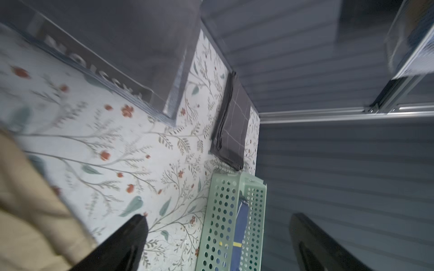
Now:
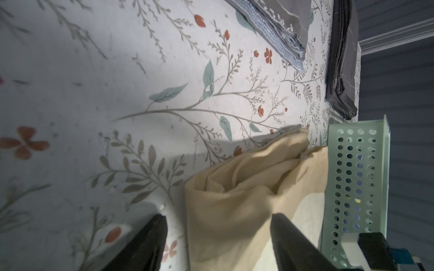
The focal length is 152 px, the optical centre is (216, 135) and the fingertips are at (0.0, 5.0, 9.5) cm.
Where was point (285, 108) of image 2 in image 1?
[147, 155]
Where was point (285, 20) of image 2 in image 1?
[135, 89]
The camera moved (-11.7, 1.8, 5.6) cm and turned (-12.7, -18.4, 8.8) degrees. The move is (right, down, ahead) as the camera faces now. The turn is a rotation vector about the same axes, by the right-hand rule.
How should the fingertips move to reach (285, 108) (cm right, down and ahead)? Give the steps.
In image 1: (147, 155)
Lens distortion: small
With the camera's turn undone = (147, 155) rotated by (12.7, 18.4, -8.8) degrees = (201, 127)
Disparity in x = 201 - 285 = -84 px
Pixels from centre = 201 - 216 = -15 px
Depth = (focal length * move right - pixels from centre * move ahead) / disparity = (152 * (-11.7) - (-15) * 5.6) / (-84) = (-1778.4 - (-84)) / (-84) = -1694.4 / (-84) = 20.2 cm
Right of the camera: about 9.2 cm
Down from the camera: about -3.3 cm
Offset = (right, down, depth) - fingertips = (9.2, -3.3, 20.2) - (0.0, 5.0, 9.5) = (9.2, -8.3, 10.7) cm
Would the fingertips close on that exact spot? no
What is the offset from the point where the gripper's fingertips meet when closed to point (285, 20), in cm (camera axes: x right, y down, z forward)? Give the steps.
In image 1: (135, 89)
Lens distortion: small
With the camera's turn undone = (135, 89) rotated by (12.7, 18.4, -8.8) degrees = (178, 66)
Disparity in x = 178 - 285 = -107 px
Pixels from centre = 178 - 216 = -38 px
Depth = (focal length * move right - pixels from centre * move ahead) / disparity = (152 * (-11.7) - (-38) * 5.6) / (-107) = (-1778.4 - (-212.8)) / (-107) = -1565.6 / (-107) = 14.6 cm
Right of the camera: about 6.7 cm
Down from the camera: about -10.3 cm
Offset = (right, down, depth) - fingertips = (6.7, -10.3, 14.6) - (0.0, 5.0, 9.5) = (6.7, -15.3, 5.1) cm
Would the fingertips close on that exact spot? no
